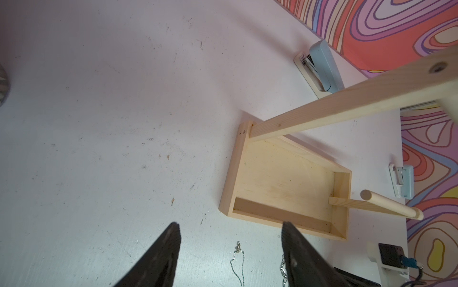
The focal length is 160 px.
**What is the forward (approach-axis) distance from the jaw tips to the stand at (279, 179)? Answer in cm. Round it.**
20 cm from the fingertips.

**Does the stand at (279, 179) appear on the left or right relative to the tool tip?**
Right, that's it.

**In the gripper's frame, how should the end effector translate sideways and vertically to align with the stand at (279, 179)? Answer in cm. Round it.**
You'd move 10 cm right and 13 cm down.

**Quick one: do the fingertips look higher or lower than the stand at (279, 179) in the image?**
The fingertips are lower in the image.

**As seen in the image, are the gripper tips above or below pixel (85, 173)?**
The gripper tips appear below pixel (85, 173) in the image.

